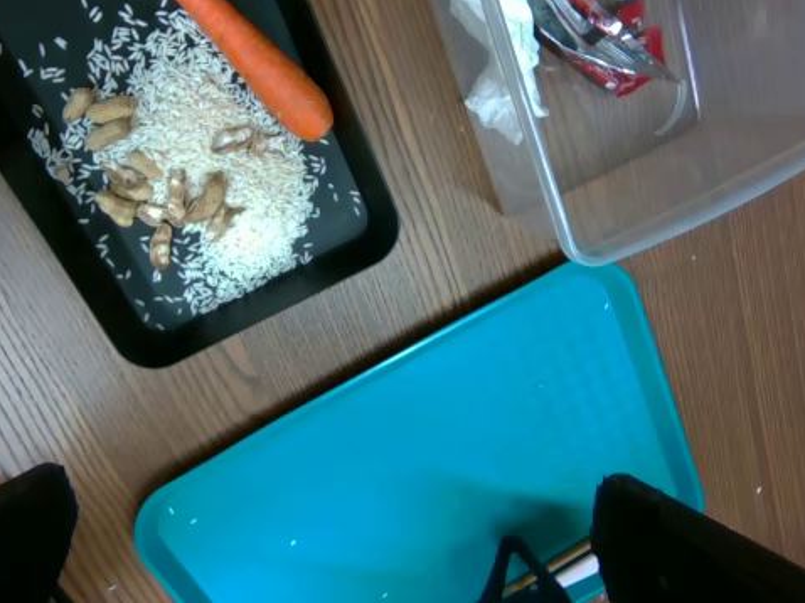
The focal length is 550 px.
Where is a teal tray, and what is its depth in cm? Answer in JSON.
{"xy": [452, 453], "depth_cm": 42.8}
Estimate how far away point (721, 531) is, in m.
0.071
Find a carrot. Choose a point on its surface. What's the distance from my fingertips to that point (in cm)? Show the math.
Where the fingertips would meet: at (330, 495), depth ≈ 9.5 cm
Carrot: at (287, 90), depth ≈ 31.0 cm
Ahead = object depth - fingertip depth = 31.0 - 9.5 = 21.5 cm
Right of the fingertips ≈ -2.7 cm
Down from the fingertips ≈ -15.4 cm
Straight-line distance = √(ahead² + right² + down²) = √(21.5² + (-2.7)² + (-15.4)²) = 26.6 cm
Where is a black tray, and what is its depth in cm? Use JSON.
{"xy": [159, 334], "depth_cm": 36.0}
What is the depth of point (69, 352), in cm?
35.6
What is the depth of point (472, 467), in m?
0.435
